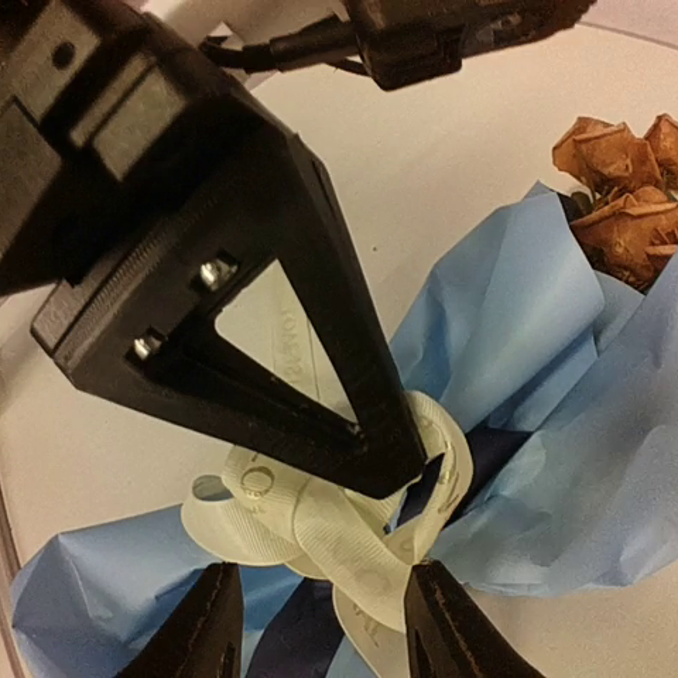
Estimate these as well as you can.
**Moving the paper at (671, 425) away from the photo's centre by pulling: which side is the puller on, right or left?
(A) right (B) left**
A

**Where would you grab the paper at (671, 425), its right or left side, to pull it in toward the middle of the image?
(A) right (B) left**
B

